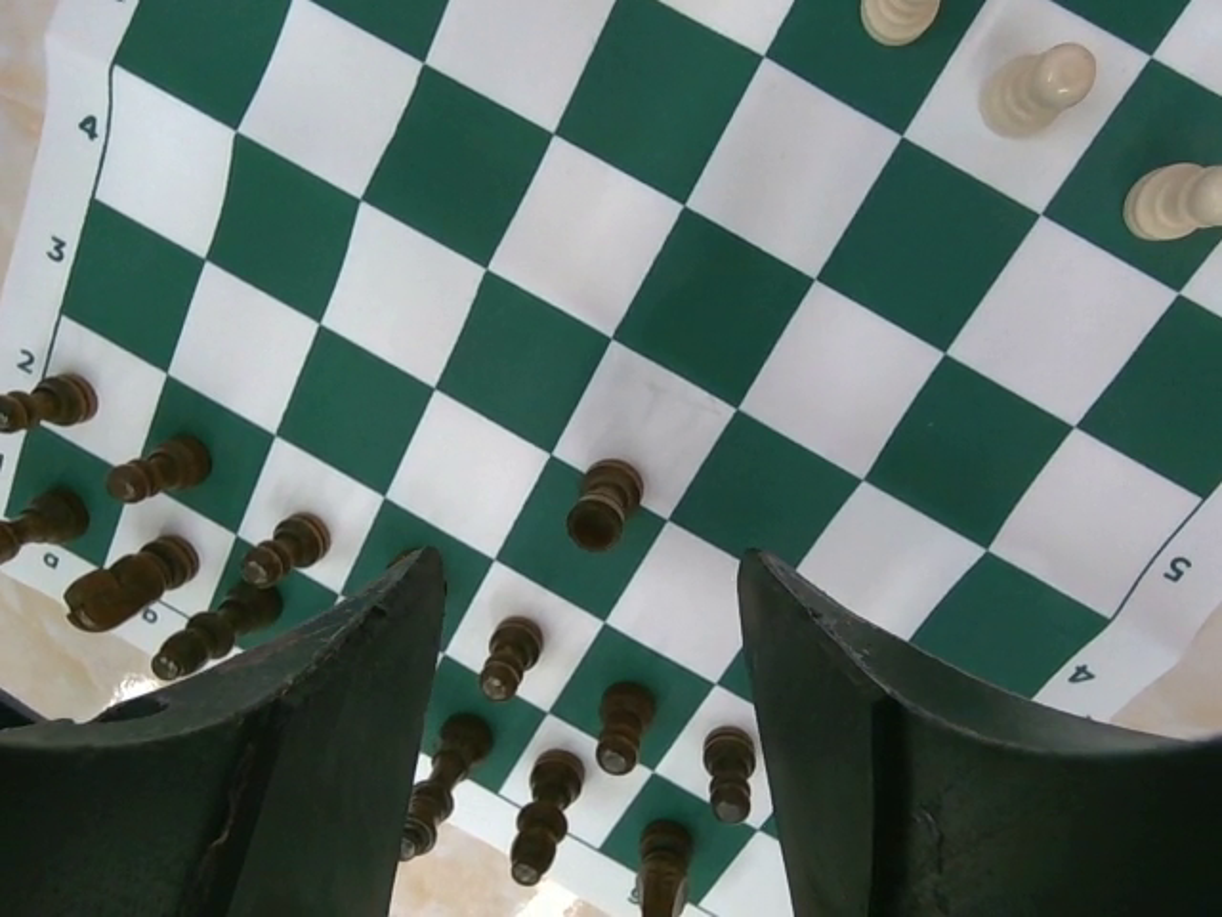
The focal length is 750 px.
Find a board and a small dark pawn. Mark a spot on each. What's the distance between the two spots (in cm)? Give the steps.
Board: at (434, 256), depth: about 19.6 cm
Small dark pawn: at (180, 463), depth: about 21.5 cm
Gap in the image plane: about 9.5 cm
Depth gap = 21.5 - 19.6 = 1.9 cm
Straight-line distance = sqrt(gap in the image plane^2 + depth gap^2) = sqrt(9.5^2 + 1.9^2) = 9.7 cm
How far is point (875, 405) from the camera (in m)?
0.189
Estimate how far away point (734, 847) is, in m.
0.233
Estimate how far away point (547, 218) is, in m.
0.189
